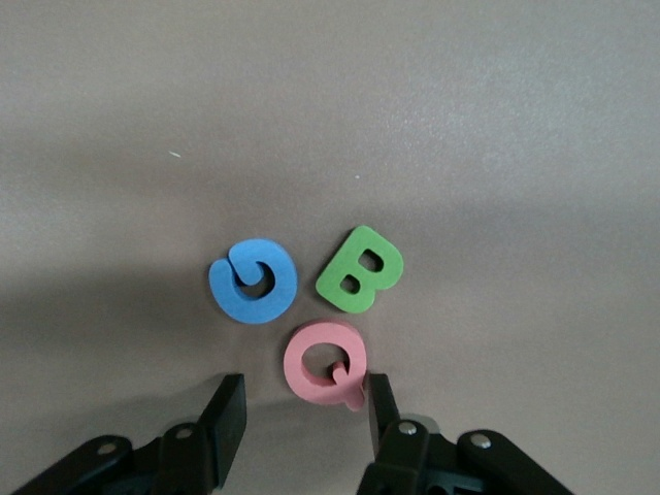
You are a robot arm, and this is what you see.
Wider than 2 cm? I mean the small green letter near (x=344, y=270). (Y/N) Y
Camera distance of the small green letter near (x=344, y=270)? 15.0 cm
